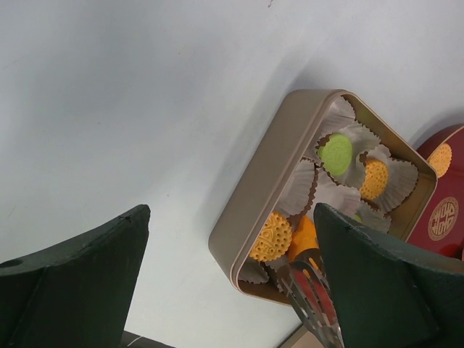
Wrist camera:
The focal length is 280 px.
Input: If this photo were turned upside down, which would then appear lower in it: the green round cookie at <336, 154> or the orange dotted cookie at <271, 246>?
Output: The green round cookie.
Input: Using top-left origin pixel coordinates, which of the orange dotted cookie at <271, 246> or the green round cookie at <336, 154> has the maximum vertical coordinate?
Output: The orange dotted cookie.
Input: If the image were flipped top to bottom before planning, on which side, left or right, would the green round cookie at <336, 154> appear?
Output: Right.
